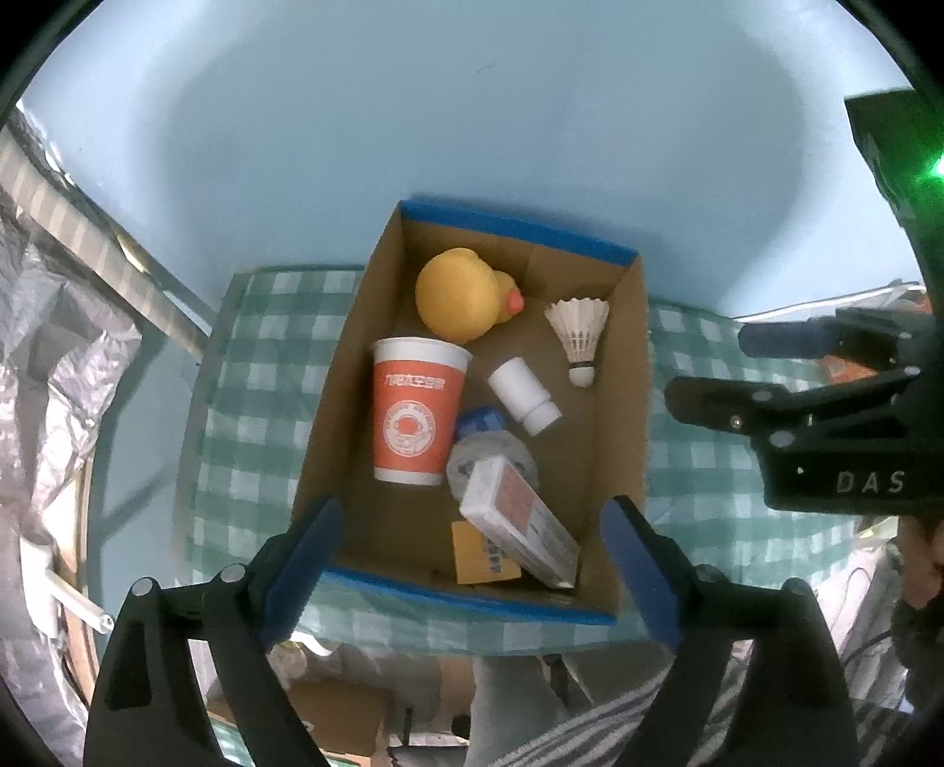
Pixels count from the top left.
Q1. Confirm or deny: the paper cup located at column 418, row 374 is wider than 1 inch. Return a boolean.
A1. true

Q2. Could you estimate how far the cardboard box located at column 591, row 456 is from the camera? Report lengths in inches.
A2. 12.5 inches

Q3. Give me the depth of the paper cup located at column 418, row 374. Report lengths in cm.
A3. 25.7 centimeters

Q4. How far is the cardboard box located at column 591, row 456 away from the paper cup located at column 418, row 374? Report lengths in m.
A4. 0.177 meters

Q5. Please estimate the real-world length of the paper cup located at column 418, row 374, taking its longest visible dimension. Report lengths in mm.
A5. 105 millimeters

